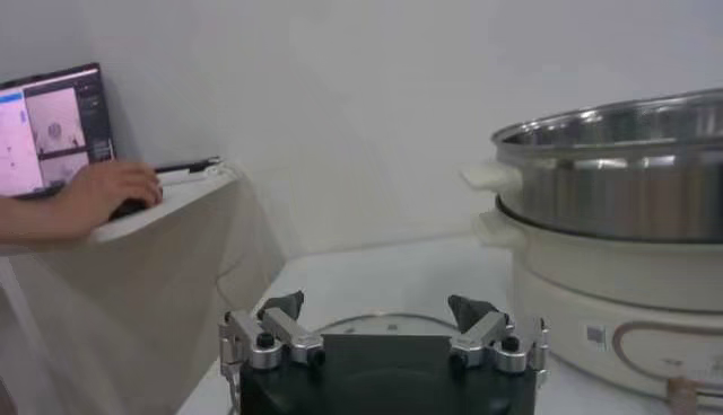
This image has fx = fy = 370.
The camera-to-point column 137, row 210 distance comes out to 53.8 cm.
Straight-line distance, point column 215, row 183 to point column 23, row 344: 79.9 cm.
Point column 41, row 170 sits 77.9 cm from the camera.
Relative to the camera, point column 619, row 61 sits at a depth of 60.1 cm.
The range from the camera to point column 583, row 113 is 46.5 cm.
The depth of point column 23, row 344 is 96.6 cm.
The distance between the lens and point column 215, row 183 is 67.0 cm.
